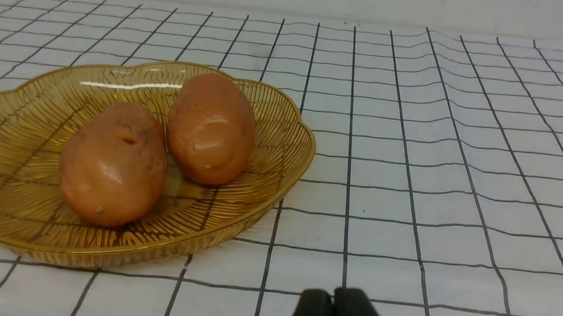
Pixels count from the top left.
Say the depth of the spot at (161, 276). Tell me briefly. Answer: Maybe 0.316 meters.
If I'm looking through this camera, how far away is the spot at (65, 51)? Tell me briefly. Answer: That's 0.596 meters.
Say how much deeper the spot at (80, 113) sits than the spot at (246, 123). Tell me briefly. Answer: I'd say 0.084 meters.
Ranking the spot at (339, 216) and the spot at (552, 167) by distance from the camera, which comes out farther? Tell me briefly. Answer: The farther one is the spot at (552, 167).
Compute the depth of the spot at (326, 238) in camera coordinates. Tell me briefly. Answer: Roughly 0.350 meters from the viewpoint.
